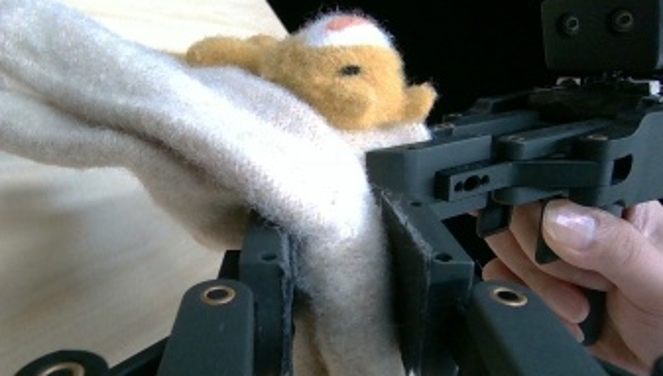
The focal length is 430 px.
The surface at 593,172 sits 5.1 inches from the camera.
Subtracting the depth of the surface at 361,262 from that of the surface at 553,22 gives 3.8 inches.
The camera is separated from the surface at 231,274 by 3.3 inches.
The surface at 105,313 has a depth from the camera of 7.6 inches.
The straight-line distance between the surface at 93,69 and the surface at 553,22 is 7.1 inches.
